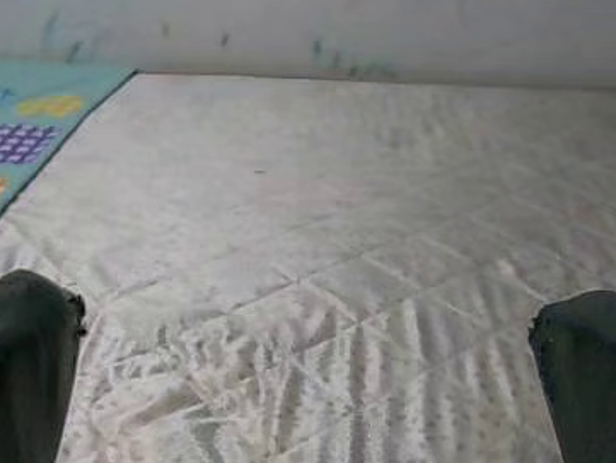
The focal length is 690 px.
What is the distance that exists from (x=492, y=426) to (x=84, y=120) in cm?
87.1

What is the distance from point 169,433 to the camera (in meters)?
0.581

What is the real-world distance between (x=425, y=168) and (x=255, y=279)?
38.4cm

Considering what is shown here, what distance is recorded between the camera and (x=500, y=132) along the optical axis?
1193mm

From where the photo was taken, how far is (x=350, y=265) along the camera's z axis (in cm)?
81.9

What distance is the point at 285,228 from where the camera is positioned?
89.2 centimetres

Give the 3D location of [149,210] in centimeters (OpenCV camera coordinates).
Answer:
(-21.2, -2.6, 92.6)

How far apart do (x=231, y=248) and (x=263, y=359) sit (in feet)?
0.696

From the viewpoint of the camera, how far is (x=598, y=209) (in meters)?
0.965

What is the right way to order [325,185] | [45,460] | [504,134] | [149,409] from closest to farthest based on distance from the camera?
[45,460] < [149,409] < [325,185] < [504,134]

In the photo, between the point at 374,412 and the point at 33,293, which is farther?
the point at 374,412

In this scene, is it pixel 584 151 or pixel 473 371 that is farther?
pixel 584 151

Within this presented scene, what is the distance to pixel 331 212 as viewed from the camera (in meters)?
0.932

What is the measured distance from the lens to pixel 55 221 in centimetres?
89.8

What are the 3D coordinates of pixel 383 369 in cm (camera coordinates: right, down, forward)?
(6.9, 13.1, 66.1)

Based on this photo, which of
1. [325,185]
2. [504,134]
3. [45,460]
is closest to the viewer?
[45,460]

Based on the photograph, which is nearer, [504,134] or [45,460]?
[45,460]

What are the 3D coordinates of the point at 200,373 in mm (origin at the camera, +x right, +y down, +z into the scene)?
(-102, 134, 650)

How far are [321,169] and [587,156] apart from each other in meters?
0.411

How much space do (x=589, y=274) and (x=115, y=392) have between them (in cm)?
54.2

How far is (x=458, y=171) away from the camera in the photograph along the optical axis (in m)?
1.056

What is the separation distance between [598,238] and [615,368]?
87.2 centimetres

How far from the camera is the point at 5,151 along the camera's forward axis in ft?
3.510
